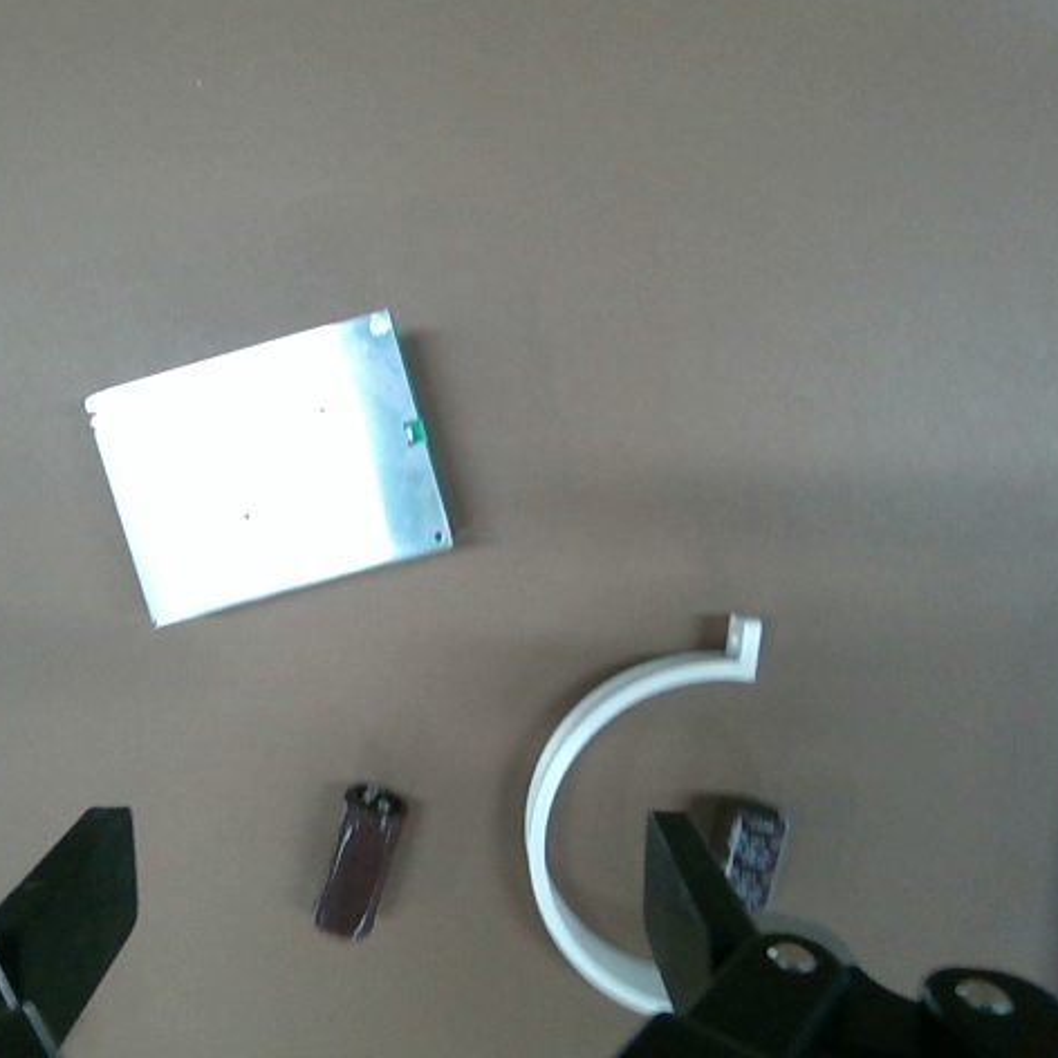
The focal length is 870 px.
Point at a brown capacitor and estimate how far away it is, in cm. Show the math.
Pixel: (375, 812)
Endpoints: (341, 935), (380, 787)
Apparent size = √((380 − 341)² + (935 − 787)²) = 153 px
Physical size ≈ 6.6 cm
Distance = focal length × physical size / apparent size = 870 × 6.6 / 153 = 37.5 cm
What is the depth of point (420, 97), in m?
0.377
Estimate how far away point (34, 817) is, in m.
0.413
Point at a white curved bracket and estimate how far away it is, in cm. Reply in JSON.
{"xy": [624, 978], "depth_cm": 39.1}
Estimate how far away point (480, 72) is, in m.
0.375
